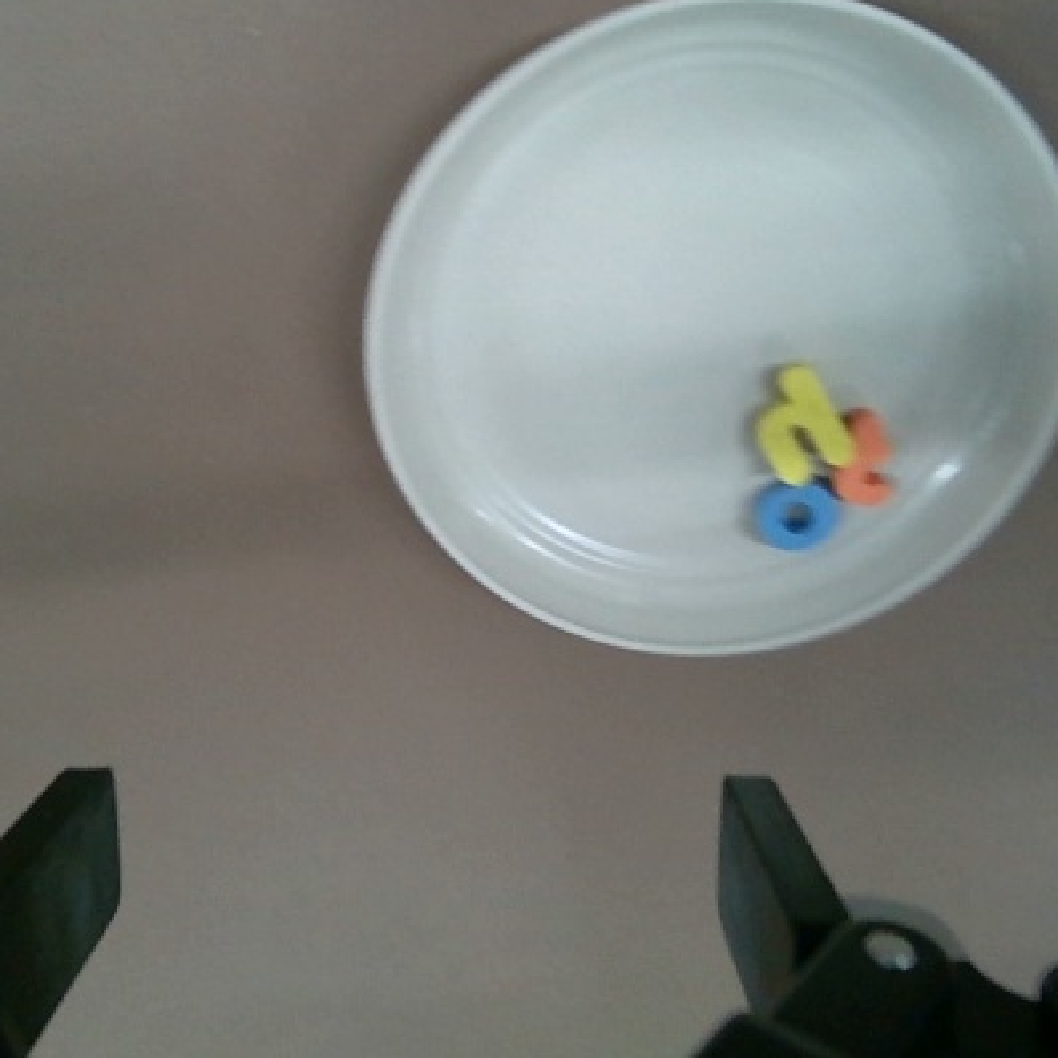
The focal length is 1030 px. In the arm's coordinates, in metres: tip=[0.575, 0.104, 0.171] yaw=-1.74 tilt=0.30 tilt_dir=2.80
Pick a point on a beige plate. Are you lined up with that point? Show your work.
Beige plate: pixel (729, 315)
Spot straight below the gripper: (482, 406)
Error right in the image: about 0.073 m
Error up in the image: about 0.029 m
Image right, in the arm's axes = (cos(yaw), sin(yaw)) = (cos(-1.74), sin(-1.74)) = (-0.168, -0.986)
Image up, in the arm's axes = (-sin(yaw), cos(yaw)) = (0.986, -0.168)
Move = error right * image right + error up * image up = 0.073 * (-0.168, -0.986) + 0.029 * (0.986, -0.168) = (0.016, -0.077) m
Target = tip + move = (0.575, 0.104) + (0.016, -0.077) = (0.591, 0.027) m
Distance to move = sqrt(0.016^2 + (-0.077)^2) = 0.079 m
Lined up (within 0.02 m)? 0.079 >= 0.02, so no
